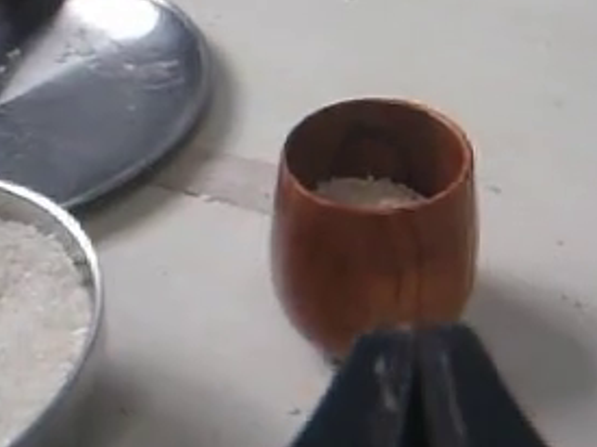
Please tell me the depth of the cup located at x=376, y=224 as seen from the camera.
33.9 cm
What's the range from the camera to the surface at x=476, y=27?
56.4 cm
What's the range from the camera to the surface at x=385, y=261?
34.6 cm
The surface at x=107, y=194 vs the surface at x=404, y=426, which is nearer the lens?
The surface at x=404, y=426
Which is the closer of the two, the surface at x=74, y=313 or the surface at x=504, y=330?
The surface at x=74, y=313
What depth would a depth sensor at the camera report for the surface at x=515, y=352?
40.0 cm
